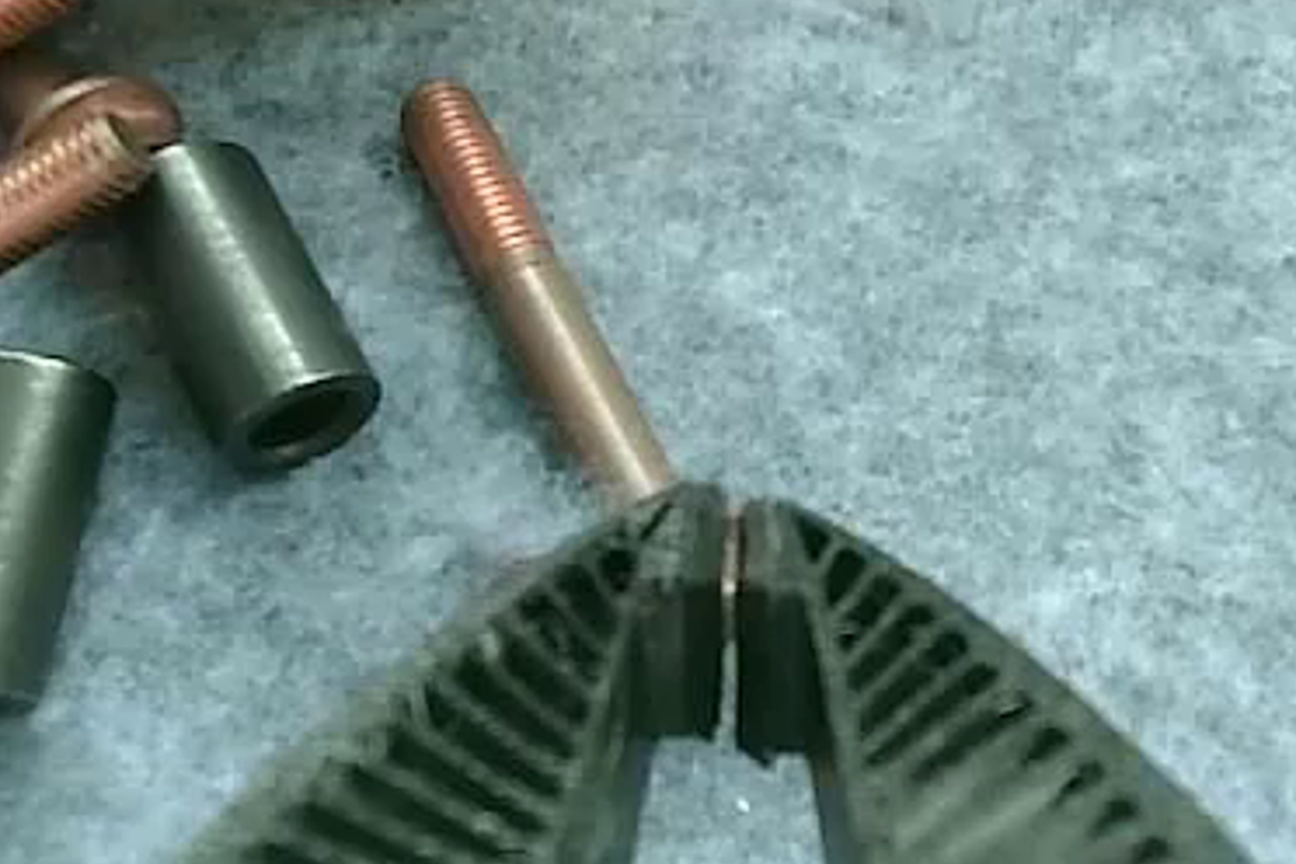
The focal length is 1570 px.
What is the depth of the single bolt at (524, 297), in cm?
17.4
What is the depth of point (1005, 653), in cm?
10.5
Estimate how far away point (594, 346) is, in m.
0.173
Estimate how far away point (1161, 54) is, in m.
0.197
